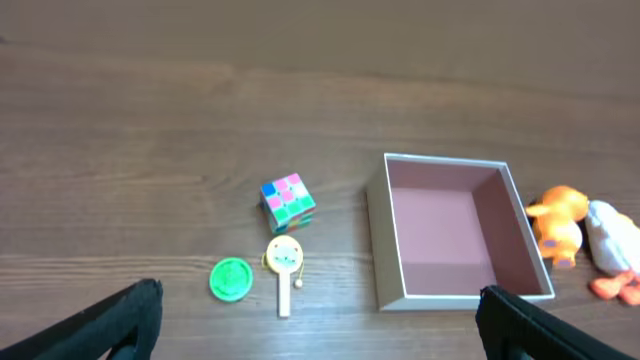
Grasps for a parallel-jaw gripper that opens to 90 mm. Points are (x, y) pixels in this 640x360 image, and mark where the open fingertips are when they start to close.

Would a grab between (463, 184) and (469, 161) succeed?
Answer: Yes

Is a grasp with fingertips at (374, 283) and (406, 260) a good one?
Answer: Yes

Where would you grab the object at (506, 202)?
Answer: [[369, 234], [402, 229]]

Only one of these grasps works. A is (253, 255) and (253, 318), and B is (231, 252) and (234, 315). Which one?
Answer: B

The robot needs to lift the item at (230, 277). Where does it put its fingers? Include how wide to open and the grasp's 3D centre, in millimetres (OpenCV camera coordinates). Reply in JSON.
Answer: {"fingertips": [[204, 293], [259, 271]], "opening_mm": 71, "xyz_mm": [-113, 129, 414]}

